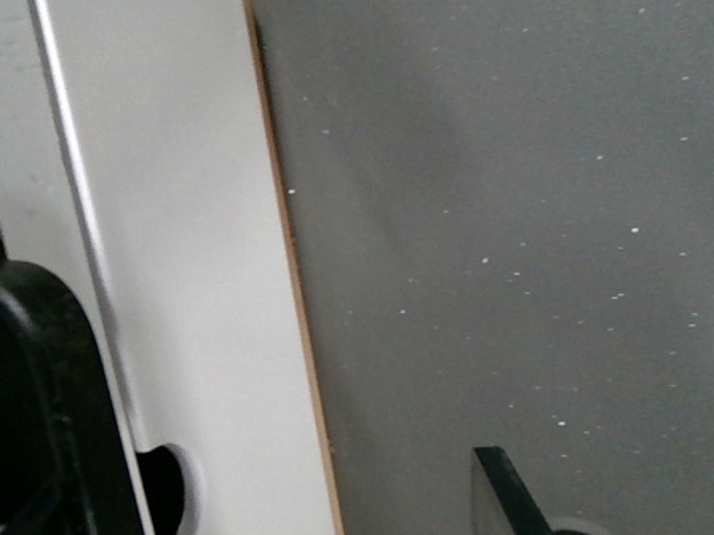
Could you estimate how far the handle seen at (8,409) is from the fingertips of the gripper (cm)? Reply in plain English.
7.3 cm from the fingertips.
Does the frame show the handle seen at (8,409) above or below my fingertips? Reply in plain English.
The handle seen at (8,409) appears above the fingertips in the frame.
